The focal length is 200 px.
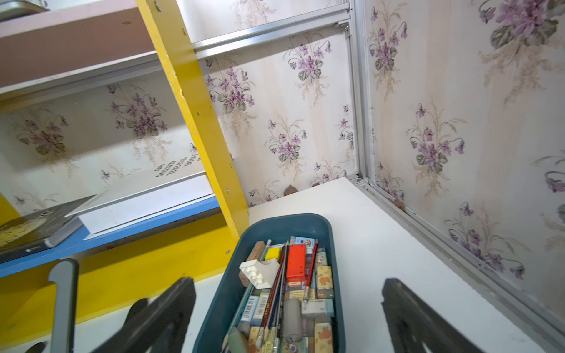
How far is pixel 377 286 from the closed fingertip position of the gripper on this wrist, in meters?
0.260

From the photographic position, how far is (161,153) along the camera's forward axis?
0.525 metres

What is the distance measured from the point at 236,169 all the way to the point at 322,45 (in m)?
0.380

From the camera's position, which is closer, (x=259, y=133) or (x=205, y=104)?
(x=205, y=104)

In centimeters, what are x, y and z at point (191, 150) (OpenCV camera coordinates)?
(-25.0, -6.3, 53.4)

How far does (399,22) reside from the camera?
38.7 centimetres

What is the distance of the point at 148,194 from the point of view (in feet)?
1.050

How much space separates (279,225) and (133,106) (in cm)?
44.4

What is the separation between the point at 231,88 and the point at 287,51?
166mm

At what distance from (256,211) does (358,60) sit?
45.1 cm

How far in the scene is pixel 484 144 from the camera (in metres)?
0.298

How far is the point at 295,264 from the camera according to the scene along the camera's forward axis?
1.030ft

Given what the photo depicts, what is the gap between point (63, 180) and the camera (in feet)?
1.650

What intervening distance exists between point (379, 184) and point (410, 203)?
12.3cm

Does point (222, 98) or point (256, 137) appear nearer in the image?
point (222, 98)

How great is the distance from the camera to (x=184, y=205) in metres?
0.335

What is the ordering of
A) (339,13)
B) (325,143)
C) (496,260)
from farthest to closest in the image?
(325,143)
(339,13)
(496,260)

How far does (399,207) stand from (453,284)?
240mm

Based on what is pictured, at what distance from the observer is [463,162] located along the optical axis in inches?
13.17

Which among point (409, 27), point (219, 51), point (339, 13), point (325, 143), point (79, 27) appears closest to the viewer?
point (79, 27)

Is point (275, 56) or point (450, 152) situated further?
point (275, 56)

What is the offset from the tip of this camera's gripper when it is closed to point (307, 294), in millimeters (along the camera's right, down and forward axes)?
(32, 101, 177)

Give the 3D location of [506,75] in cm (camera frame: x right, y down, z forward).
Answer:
(28.8, -12.1, 25.5)

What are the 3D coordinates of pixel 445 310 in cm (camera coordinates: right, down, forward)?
(20.1, 15.7, 24.5)

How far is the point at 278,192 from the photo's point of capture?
2.017ft

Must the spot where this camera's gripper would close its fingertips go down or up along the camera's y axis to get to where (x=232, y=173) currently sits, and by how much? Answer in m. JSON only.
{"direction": "up", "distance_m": 0.055}

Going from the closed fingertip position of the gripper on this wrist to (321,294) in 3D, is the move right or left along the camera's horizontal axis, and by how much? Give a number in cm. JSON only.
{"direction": "right", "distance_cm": 5.0}
